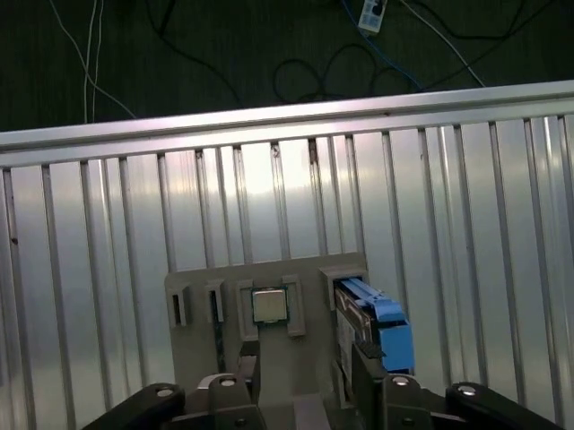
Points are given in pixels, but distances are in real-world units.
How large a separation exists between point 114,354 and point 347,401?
0.792 feet

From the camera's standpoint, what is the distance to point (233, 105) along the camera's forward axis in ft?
3.922

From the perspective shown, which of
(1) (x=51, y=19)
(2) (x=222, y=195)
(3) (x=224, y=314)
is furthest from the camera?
(1) (x=51, y=19)

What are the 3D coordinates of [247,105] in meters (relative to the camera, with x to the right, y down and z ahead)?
(-0.127, -0.384, 1.198)

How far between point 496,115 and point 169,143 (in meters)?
0.355

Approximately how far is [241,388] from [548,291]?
0.418m

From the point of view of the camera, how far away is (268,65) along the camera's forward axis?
3.955ft

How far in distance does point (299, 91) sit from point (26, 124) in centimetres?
92.2

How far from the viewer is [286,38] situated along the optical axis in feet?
3.971

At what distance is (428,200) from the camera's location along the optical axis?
38.6cm

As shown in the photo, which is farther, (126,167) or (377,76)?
(377,76)

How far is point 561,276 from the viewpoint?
389 millimetres

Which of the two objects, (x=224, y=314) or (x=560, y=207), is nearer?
(x=224, y=314)

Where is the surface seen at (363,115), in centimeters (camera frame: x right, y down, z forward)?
(8.6, -11.4, 38.8)

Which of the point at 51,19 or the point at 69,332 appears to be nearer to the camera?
the point at 69,332

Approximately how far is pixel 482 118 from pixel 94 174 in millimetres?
420

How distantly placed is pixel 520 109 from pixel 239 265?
0.350 metres

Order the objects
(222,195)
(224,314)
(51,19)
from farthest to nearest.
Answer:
1. (51,19)
2. (222,195)
3. (224,314)

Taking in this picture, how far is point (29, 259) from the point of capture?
1.202 ft

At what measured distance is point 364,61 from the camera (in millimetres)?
1224

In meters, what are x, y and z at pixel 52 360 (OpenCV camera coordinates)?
(-0.241, 0.147, 0.365)

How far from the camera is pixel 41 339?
14.38 inches

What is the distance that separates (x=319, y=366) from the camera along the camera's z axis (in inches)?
14.45
